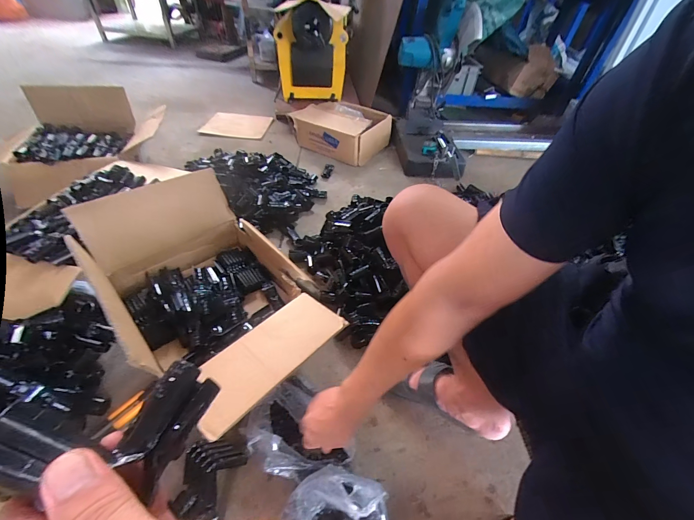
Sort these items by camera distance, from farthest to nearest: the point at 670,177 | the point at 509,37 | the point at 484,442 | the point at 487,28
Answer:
1. the point at 509,37
2. the point at 487,28
3. the point at 484,442
4. the point at 670,177

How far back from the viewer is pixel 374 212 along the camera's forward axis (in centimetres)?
82.5

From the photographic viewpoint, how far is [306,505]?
489 millimetres

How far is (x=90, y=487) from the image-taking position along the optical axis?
0.140m

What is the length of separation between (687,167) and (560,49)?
2.722 m

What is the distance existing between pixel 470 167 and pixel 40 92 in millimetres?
1852

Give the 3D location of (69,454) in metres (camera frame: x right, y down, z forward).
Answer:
(-0.128, 0.090, 0.144)

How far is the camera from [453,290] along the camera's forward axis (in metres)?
0.355

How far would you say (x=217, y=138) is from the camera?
159.5 centimetres

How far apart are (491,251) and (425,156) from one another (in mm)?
1087

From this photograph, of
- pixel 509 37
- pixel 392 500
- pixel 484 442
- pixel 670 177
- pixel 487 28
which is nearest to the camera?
pixel 670 177

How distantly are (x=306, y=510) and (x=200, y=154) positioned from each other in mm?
1511

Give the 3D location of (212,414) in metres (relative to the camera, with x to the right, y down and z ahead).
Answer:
(-0.213, 0.244, 0.492)

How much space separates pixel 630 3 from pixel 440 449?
244.1 centimetres

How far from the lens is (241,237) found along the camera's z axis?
0.834 m

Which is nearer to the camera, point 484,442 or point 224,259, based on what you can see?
point 484,442

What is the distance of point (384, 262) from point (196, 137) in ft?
4.467

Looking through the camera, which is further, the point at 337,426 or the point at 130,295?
the point at 130,295

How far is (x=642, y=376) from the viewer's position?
0.960 feet

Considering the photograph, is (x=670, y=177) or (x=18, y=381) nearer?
(x=670, y=177)

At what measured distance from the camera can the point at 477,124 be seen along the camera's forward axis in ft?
5.632

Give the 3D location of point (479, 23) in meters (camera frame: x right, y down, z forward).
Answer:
(0.525, -0.940, 1.237)

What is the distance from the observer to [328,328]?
0.615 m
